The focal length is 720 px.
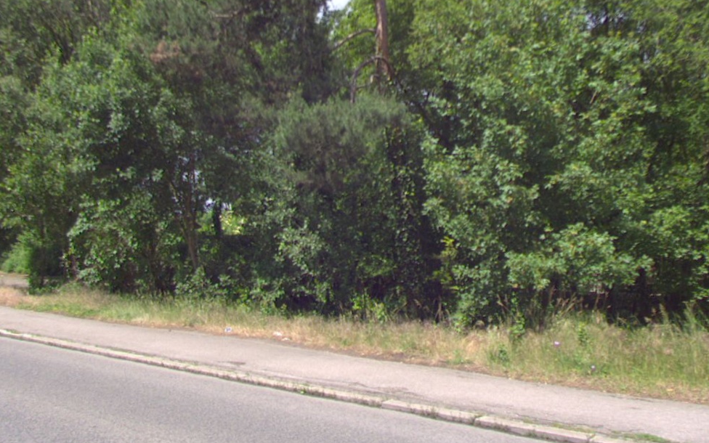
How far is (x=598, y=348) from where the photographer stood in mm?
8257

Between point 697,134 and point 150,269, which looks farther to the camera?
point 150,269

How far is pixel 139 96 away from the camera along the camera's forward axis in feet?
42.6

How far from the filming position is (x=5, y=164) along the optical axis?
67.7 ft

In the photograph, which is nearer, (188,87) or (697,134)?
(697,134)

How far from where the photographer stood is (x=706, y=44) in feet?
37.0

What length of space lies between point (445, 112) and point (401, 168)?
8.55ft

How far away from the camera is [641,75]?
949cm

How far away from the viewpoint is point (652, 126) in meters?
12.7

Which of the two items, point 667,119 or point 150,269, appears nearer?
point 667,119

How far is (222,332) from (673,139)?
813 cm

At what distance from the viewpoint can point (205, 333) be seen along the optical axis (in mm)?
11621

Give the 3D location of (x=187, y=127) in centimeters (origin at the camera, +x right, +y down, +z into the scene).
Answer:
(-344, -189, 1482)

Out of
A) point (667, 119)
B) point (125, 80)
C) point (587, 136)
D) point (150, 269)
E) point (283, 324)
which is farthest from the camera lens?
point (150, 269)

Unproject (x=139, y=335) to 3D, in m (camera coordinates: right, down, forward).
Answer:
(-3.41, 1.78, 11.41)

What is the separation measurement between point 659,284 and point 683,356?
14.2ft

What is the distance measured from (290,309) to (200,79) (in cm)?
457

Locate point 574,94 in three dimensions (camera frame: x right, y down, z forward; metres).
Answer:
(2.95, -1.66, 9.86)

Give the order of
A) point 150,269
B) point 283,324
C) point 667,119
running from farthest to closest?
point 150,269 → point 667,119 → point 283,324

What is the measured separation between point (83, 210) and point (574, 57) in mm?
13289

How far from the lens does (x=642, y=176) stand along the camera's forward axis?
10.2 meters

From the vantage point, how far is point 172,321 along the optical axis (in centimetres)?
1294

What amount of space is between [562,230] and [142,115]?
7886 millimetres
